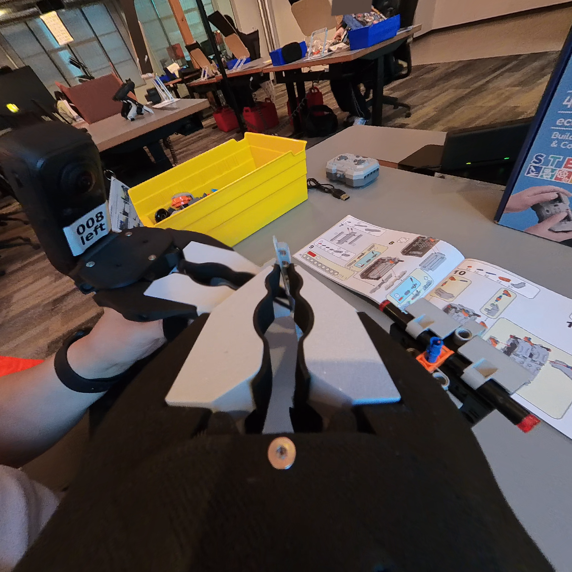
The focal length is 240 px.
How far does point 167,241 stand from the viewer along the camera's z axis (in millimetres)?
200

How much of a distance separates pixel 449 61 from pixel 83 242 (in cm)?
547.3

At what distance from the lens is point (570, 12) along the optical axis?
11.384 feet

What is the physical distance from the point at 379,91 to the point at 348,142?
190.8 cm

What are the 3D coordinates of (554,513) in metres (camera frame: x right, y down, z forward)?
(0.164, 0.139, 0.146)

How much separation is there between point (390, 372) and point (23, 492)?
0.34m

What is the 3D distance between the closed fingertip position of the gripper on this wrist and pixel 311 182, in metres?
0.43

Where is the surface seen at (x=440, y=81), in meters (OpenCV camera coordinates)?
(1.991, -2.635, 3.087)

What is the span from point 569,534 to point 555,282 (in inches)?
8.25

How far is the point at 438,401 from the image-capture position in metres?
0.06

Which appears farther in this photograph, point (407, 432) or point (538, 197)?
point (538, 197)

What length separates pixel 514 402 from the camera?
9.8 cm

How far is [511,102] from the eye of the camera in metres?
2.19

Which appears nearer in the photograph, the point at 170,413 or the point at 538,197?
the point at 170,413

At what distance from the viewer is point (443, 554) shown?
0.04 m

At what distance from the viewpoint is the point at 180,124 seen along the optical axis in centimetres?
135.9

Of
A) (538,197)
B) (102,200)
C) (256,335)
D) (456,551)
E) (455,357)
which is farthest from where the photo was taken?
(538,197)

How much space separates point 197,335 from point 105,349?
199 mm

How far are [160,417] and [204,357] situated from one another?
20 mm

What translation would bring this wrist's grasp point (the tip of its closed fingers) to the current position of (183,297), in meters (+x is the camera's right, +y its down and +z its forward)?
(-0.070, 0.021, 0.013)

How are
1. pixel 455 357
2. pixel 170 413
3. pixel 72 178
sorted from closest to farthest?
pixel 170 413
pixel 455 357
pixel 72 178

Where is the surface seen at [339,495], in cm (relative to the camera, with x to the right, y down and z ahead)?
(1.0, 3.9, 4.4)

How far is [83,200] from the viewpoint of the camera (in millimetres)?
158

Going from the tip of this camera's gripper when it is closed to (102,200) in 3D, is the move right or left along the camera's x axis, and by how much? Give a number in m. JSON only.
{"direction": "left", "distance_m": 0.131}

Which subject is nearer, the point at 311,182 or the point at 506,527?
the point at 506,527

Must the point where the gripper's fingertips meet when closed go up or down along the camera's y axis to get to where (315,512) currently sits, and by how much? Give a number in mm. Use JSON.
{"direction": "down", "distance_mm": 53}

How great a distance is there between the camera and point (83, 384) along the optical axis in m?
0.25
